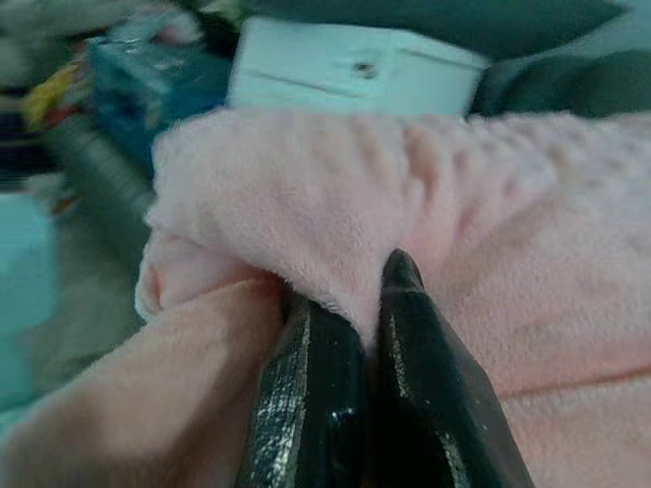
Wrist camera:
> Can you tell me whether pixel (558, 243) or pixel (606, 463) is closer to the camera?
pixel (606, 463)
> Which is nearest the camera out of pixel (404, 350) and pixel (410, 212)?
pixel (404, 350)
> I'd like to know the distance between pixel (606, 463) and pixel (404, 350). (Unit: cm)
4.5cm
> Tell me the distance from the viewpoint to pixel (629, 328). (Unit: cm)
8.6cm
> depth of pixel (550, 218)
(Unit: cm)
10.7cm
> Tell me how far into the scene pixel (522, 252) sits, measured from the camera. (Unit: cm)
9.9cm
